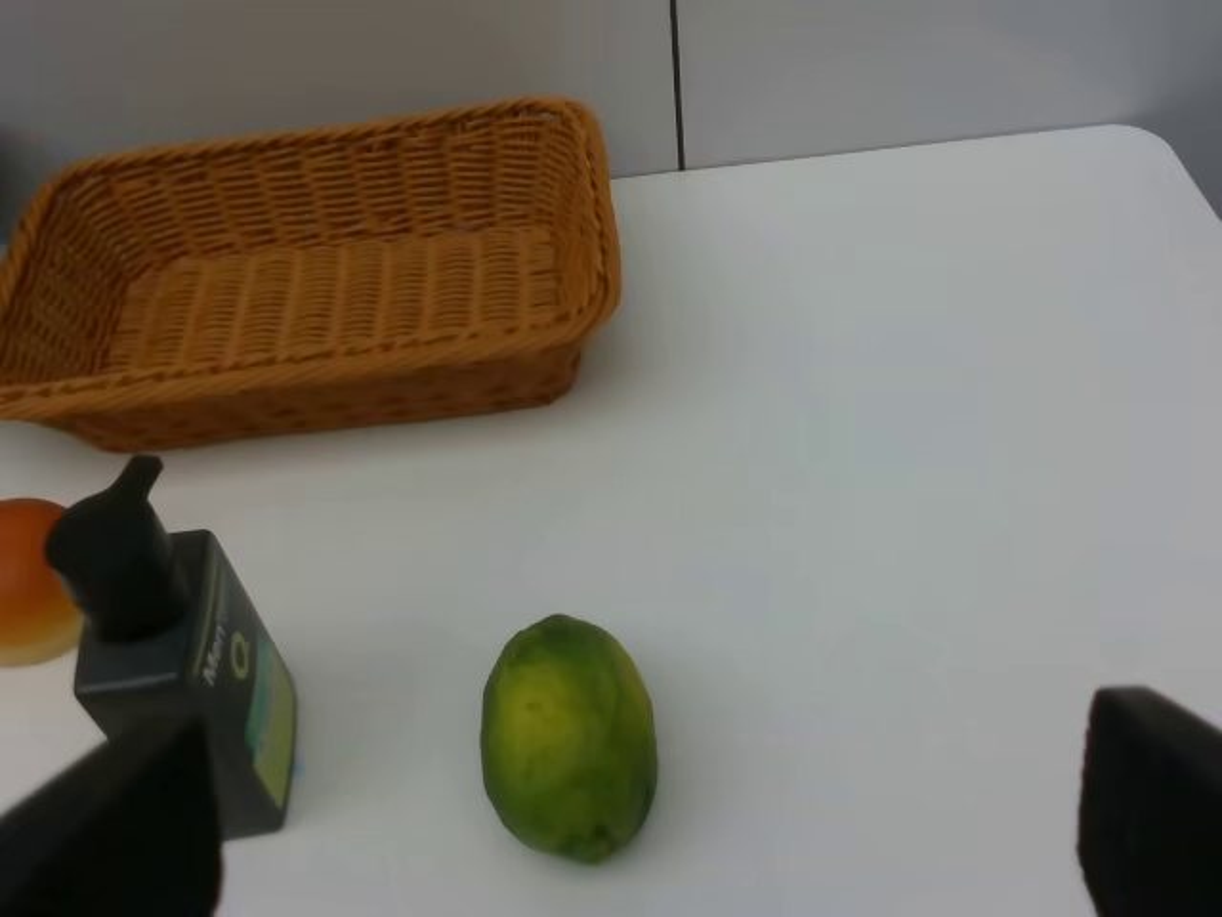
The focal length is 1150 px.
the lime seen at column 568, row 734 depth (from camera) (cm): 35.6
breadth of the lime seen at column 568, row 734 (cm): 5.6
